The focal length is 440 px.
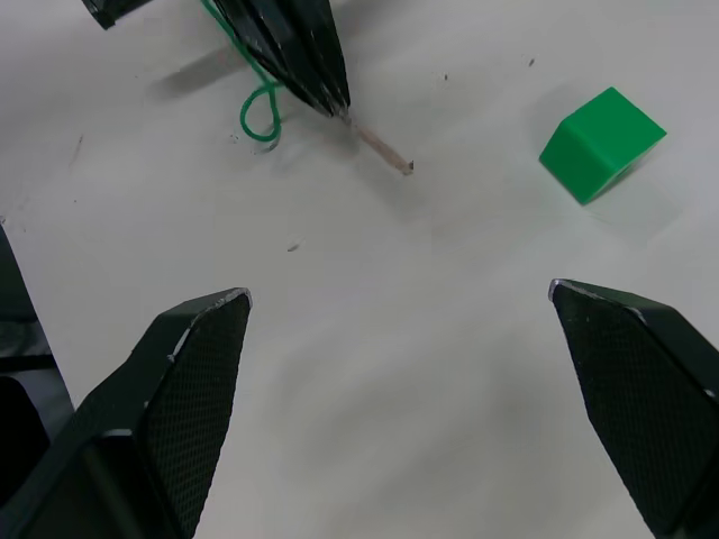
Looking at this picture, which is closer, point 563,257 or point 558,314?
point 558,314

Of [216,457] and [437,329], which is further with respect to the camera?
[437,329]

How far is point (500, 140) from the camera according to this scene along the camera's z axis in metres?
0.194

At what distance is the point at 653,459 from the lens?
6.9 centimetres

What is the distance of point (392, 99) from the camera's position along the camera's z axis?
202 mm

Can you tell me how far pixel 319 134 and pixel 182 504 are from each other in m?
0.164

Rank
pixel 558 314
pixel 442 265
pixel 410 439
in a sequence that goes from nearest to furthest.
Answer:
pixel 558 314 → pixel 410 439 → pixel 442 265

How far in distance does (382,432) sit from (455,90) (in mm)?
154

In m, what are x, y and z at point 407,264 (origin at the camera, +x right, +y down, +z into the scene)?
(0.019, -0.001, 0.174)

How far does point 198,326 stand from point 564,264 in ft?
0.480

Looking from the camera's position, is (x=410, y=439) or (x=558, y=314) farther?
(x=410, y=439)

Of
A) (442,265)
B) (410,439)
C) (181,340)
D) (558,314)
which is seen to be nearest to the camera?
(181,340)

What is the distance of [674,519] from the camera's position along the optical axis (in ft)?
0.213

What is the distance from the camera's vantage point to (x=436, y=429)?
0.134 m

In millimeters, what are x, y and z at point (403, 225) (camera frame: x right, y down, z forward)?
(18, -17, 180)

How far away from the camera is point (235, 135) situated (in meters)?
0.201

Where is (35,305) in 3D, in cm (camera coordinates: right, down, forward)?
(-13.5, 1.7, 17.9)

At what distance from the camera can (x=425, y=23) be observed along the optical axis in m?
0.218

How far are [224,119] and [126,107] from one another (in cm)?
5.1

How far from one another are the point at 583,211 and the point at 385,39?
0.406 feet

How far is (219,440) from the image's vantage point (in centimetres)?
8.2

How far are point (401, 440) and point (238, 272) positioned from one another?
0.297 ft

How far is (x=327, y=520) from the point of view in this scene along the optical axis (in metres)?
0.121
